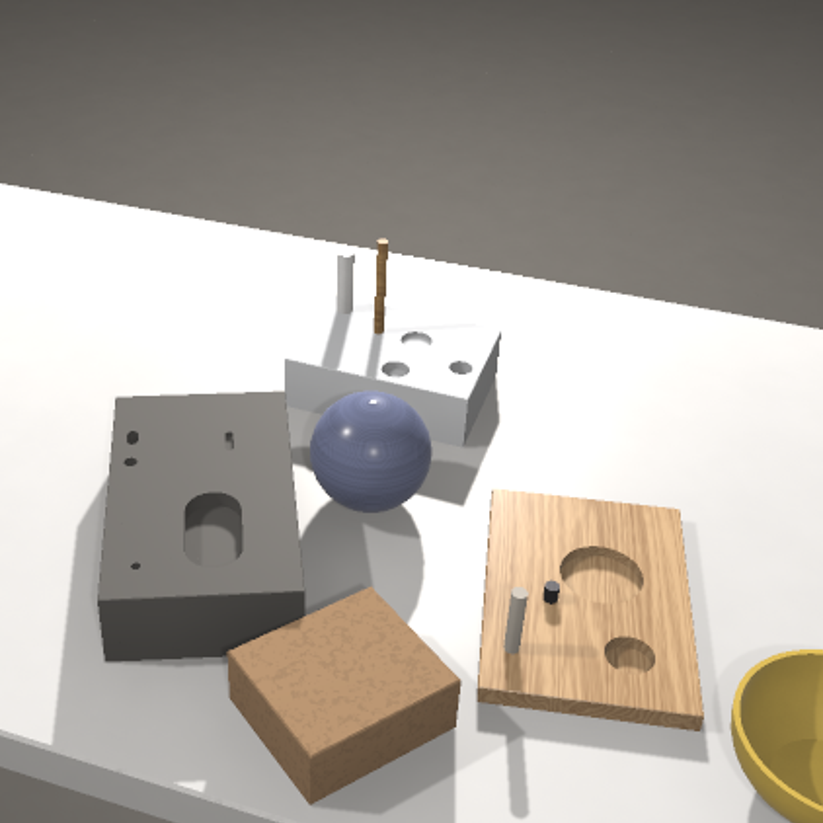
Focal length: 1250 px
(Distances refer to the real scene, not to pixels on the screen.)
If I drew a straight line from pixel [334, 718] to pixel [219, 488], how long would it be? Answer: Approximately 6.6 inches
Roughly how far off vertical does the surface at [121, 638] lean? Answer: Approximately 0°
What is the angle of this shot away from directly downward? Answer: Approximately 54°
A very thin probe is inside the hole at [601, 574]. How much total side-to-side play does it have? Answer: Approximately 1.8 inches
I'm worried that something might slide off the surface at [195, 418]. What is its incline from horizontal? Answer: Approximately 0°
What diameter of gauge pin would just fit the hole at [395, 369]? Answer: Approximately 0.7 inches
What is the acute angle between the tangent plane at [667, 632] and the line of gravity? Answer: Approximately 90°
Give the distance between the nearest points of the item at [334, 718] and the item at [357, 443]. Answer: Approximately 3.0 inches
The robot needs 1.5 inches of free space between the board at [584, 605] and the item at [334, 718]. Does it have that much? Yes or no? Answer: No
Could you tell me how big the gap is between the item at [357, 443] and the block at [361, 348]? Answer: Approximately 1.4 inches
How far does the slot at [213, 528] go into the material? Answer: Approximately 0.4 inches
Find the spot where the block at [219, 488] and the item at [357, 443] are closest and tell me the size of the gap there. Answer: Approximately 0.5 inches
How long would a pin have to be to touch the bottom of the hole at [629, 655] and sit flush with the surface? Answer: Approximately 0.3 inches
